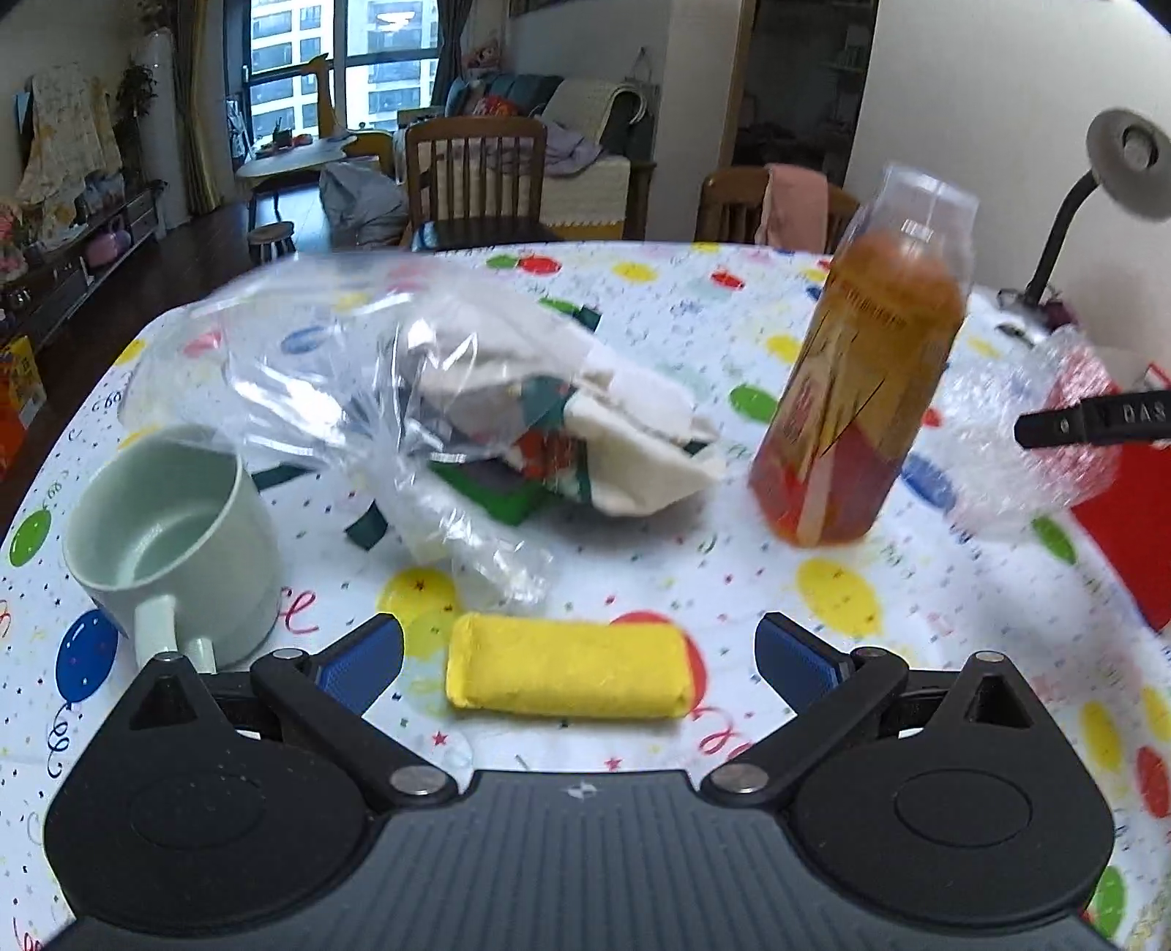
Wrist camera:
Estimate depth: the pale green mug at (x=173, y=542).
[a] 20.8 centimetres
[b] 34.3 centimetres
[a]
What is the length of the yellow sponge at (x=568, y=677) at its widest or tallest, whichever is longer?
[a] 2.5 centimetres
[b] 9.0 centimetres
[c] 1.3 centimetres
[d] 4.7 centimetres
[b]
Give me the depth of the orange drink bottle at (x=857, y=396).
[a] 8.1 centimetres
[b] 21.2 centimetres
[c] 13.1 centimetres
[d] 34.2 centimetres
[b]
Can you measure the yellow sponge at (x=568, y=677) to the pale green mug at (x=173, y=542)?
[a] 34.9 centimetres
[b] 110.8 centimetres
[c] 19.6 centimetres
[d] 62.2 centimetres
[c]
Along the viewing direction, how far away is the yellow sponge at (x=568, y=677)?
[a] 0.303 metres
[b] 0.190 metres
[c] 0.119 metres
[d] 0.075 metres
[b]
